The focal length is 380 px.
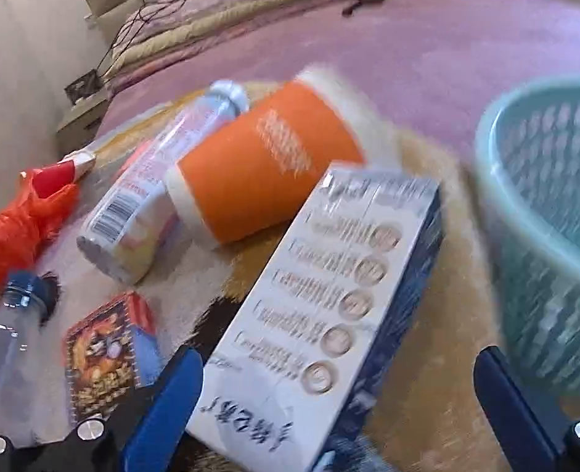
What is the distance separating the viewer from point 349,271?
0.138 metres

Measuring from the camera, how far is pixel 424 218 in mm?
137

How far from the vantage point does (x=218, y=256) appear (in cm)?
22.4

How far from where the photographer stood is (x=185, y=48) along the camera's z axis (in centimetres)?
136.4

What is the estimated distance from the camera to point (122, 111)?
1.185m

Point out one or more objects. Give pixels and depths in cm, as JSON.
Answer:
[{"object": "orange plastic bag", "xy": [16, 230], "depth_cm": 26.7}, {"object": "white can", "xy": [140, 205], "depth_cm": 21.5}, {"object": "orange paper cup", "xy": [269, 162], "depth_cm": 19.4}, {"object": "bed", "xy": [405, 33], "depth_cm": 91.1}]

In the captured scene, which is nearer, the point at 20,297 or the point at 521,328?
the point at 20,297

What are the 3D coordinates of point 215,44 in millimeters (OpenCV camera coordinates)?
(-316, -759, 1362)

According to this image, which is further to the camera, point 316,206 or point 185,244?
point 185,244

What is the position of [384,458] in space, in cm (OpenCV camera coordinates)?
(3.4, 8.5, 12.4)

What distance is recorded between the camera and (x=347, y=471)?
124 millimetres

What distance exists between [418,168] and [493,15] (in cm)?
107.2

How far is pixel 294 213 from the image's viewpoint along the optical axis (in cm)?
20.3

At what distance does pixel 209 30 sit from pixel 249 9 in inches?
7.20

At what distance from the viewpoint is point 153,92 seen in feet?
3.931

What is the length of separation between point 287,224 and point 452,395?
0.425 ft

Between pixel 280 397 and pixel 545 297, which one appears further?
pixel 545 297

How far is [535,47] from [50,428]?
107.2 centimetres
